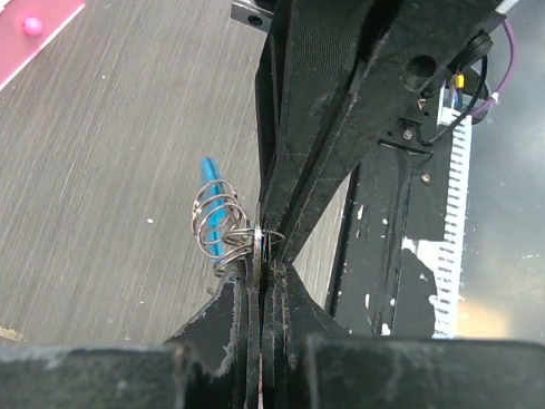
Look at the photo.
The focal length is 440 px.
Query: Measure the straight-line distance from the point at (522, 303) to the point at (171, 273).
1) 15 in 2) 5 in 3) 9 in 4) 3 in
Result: 1
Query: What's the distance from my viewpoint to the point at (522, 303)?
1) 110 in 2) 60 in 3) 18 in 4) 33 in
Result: 3
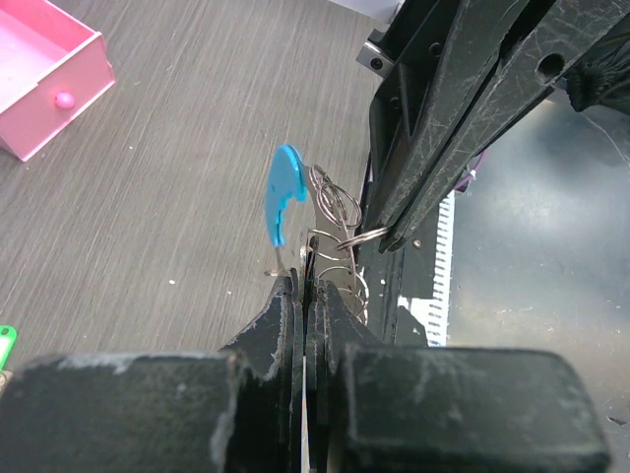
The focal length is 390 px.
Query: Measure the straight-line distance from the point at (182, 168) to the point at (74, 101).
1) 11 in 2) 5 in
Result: 2
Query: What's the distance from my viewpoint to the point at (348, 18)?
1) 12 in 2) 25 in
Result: 2
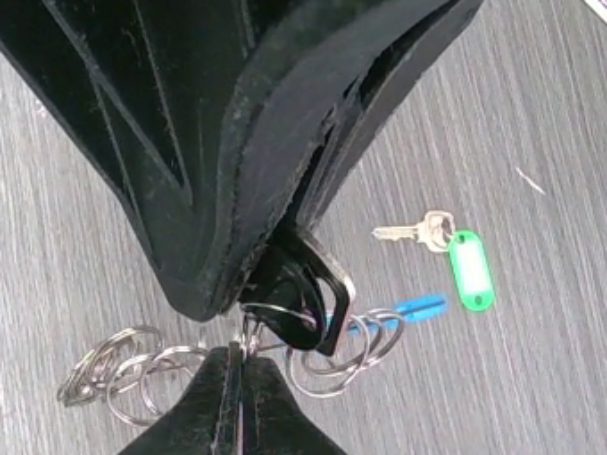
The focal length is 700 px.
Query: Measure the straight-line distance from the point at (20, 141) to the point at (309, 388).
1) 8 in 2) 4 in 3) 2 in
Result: 1
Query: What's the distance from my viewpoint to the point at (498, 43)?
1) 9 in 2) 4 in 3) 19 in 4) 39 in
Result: 3
